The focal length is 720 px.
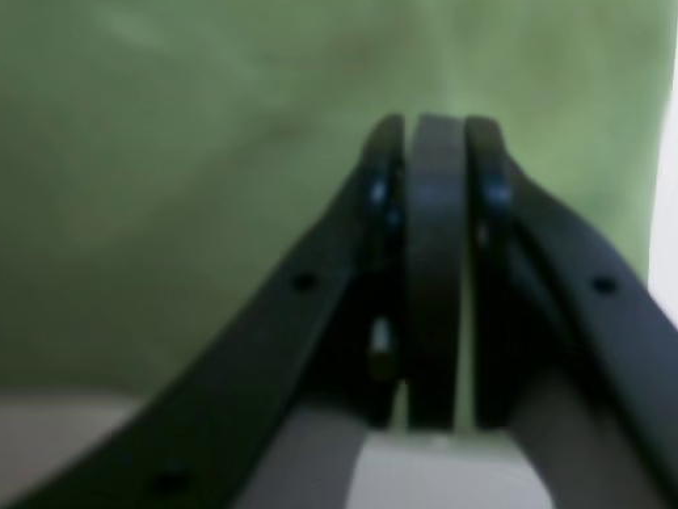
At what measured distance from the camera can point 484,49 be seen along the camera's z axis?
15.9 cm

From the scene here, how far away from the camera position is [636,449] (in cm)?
5.9

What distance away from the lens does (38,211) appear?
7.22 inches

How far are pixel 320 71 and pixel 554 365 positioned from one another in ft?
0.354

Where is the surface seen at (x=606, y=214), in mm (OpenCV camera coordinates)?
(62, -9, 159)

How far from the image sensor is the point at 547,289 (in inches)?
3.15

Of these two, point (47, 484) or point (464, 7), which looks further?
point (464, 7)

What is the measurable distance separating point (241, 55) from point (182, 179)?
32 mm

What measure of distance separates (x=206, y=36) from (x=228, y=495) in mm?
136

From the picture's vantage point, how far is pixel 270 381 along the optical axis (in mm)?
71

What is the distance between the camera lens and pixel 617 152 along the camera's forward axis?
0.509ft

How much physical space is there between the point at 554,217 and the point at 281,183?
8.9 centimetres

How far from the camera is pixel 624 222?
0.518ft

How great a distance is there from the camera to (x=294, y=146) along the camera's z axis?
0.167 metres

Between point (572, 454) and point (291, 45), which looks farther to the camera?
point (291, 45)

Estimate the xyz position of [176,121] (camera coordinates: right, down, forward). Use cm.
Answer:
(-3.6, -3.1, 17.3)

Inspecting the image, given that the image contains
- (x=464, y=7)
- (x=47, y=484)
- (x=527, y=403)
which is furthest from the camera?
(x=464, y=7)
